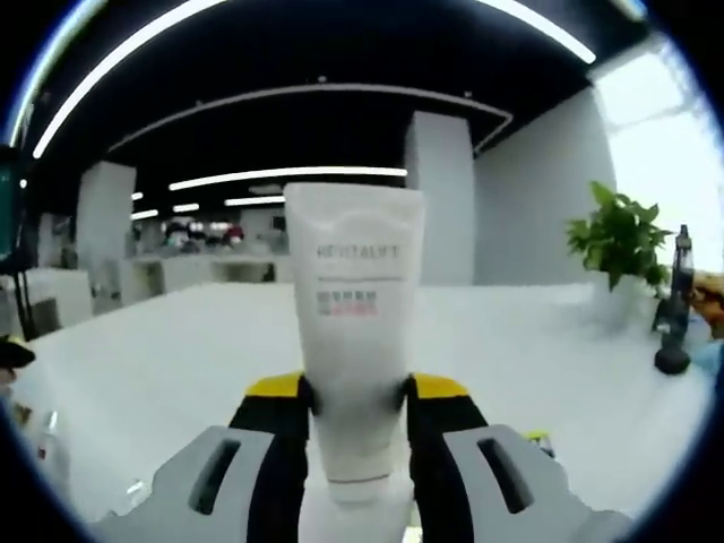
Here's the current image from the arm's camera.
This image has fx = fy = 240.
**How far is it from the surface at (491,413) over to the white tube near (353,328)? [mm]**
Approx. 211 millimetres.

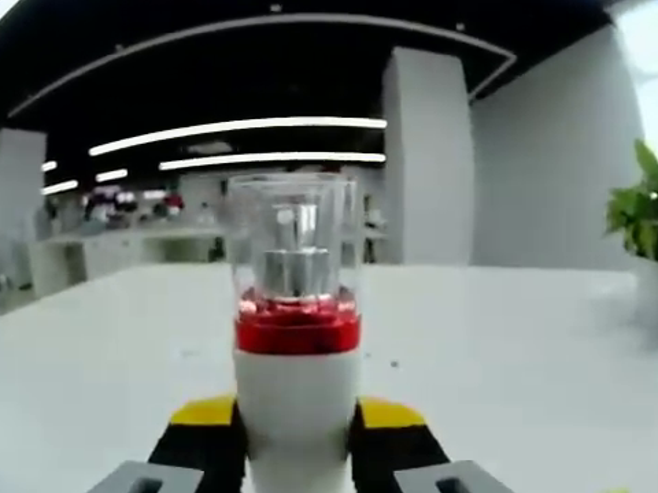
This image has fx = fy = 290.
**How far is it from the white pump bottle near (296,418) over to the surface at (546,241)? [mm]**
Approx. 2835 millimetres.

